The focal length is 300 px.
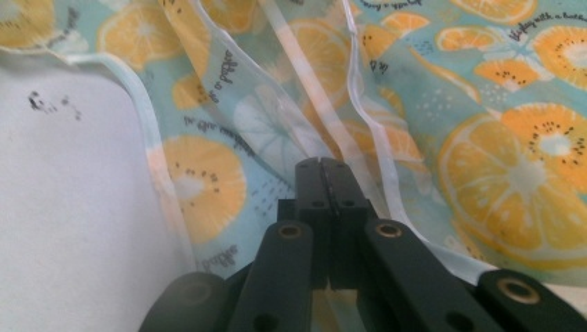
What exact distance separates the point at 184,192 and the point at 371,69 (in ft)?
0.313

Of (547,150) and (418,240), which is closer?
(418,240)

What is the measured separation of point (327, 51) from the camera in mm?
136

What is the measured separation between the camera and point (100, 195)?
11.2 cm

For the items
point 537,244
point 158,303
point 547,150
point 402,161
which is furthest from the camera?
point 547,150

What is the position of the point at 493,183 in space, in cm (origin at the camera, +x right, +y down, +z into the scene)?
(6.0, 0.5, 9.0)

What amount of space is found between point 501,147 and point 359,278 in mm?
60

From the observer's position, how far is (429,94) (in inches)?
4.39

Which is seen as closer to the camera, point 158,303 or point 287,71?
point 158,303

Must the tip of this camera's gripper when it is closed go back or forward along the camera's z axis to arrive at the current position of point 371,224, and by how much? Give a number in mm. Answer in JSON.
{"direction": "back", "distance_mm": 40}

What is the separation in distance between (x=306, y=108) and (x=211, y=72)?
0.042 meters

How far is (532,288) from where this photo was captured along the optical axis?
56 millimetres

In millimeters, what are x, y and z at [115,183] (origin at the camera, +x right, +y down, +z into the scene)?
(-68, 7, 114)

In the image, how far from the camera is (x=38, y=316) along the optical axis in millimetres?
92

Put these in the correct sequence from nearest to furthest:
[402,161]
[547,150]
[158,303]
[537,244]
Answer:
1. [158,303]
2. [537,244]
3. [402,161]
4. [547,150]

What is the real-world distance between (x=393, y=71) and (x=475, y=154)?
52 millimetres

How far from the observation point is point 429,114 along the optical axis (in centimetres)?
10.7

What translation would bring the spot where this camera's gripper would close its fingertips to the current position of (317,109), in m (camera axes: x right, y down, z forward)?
(0.001, -0.028, 0.005)

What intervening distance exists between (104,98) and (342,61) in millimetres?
109

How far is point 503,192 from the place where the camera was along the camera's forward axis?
0.088m

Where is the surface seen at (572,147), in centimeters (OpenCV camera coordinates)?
(12.1, -0.8, 12.9)

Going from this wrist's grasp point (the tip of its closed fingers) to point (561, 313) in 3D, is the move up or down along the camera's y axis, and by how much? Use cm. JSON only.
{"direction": "down", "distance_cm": 1.9}

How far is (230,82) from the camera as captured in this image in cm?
12.2

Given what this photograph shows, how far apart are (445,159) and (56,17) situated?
8.14 inches

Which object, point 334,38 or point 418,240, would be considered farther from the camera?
point 334,38

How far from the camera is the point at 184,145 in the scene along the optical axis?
103 millimetres

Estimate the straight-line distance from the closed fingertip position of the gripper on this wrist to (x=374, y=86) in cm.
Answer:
5.2
